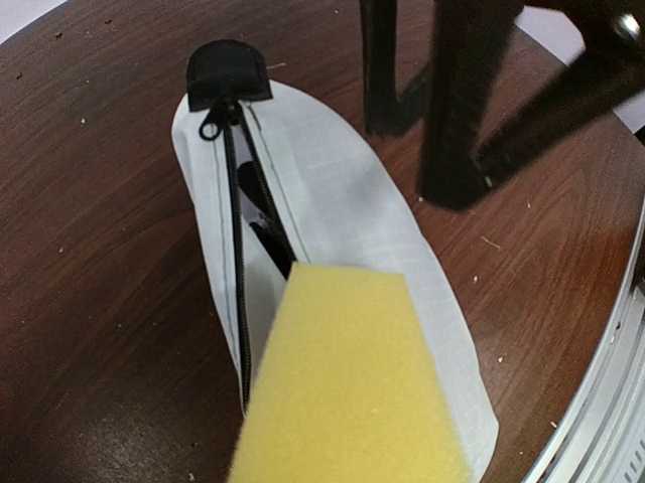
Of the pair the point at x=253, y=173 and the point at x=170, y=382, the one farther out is the point at x=170, y=382.
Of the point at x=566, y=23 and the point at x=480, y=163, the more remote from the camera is the point at x=566, y=23.
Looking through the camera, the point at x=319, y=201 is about 11.3 cm away.
